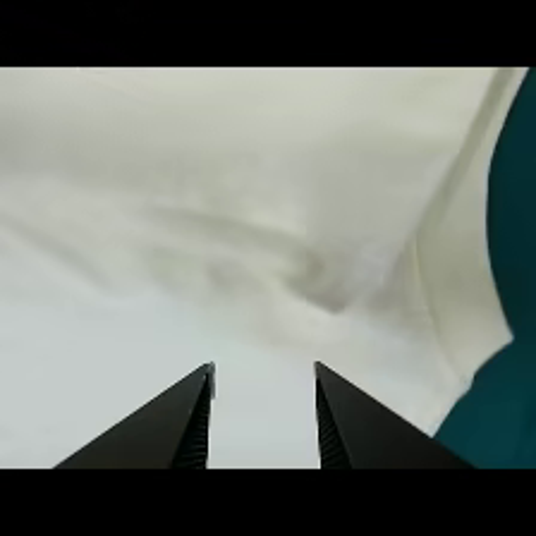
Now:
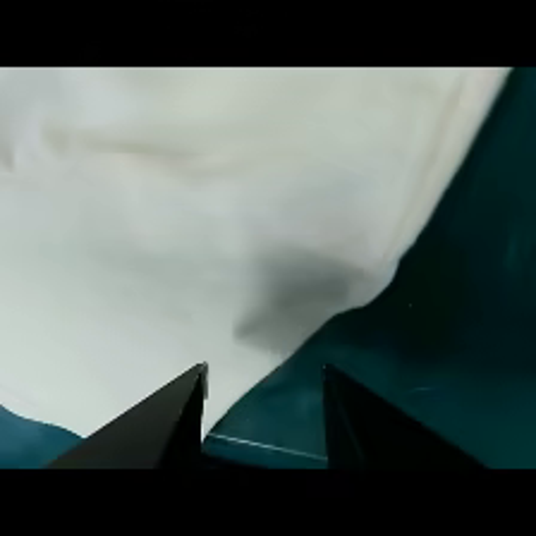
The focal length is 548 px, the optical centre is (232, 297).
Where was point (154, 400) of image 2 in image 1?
on the gripper
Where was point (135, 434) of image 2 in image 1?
on the gripper
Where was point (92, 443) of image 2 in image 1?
on the gripper
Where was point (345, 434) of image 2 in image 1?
on the gripper
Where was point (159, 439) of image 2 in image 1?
on the gripper
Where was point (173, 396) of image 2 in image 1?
on the gripper
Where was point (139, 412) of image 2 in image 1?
on the gripper
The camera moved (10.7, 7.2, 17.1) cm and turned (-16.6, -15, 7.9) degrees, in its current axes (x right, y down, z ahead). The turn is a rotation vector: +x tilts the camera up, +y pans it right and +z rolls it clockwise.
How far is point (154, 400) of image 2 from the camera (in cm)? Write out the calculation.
Match in image 1: it moves with the camera, so can't triangulate
Depth ≈ 13.7 cm
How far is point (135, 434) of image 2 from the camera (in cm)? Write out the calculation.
Match in image 1: it moves with the camera, so can't triangulate
Depth ≈ 11.8 cm
